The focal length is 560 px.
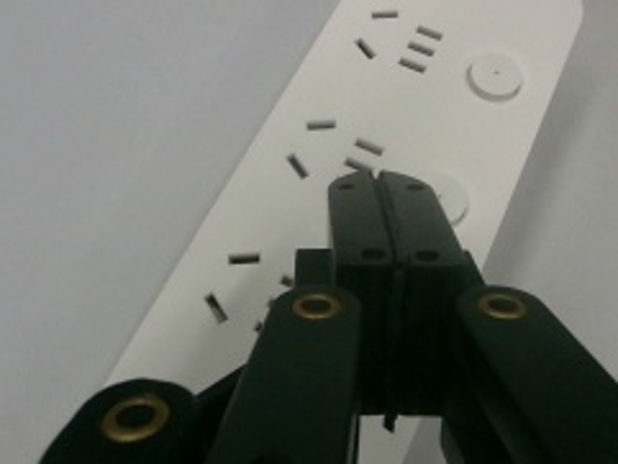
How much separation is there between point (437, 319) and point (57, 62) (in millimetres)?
178

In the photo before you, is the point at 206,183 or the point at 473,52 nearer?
the point at 473,52

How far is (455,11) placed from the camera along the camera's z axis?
165 millimetres

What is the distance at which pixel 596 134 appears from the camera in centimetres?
18.3

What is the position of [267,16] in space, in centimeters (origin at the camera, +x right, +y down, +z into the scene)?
(-1.5, -7.9, 20.7)

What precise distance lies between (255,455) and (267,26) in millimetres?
181

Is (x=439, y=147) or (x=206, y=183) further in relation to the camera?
(x=206, y=183)

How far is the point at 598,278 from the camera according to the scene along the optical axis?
164 millimetres

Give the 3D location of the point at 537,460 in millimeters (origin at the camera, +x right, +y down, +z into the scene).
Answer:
(22, 22, 51)

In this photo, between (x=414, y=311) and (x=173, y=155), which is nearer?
(x=414, y=311)

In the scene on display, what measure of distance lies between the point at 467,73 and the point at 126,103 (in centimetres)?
11.3

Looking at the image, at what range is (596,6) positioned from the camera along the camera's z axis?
0.204 m

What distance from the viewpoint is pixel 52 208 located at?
0.589ft

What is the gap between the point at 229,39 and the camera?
0.666ft

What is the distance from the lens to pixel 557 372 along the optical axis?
5.9 cm

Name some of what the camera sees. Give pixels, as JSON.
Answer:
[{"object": "round button", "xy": [455, 196]}]

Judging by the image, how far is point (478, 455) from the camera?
0.069m
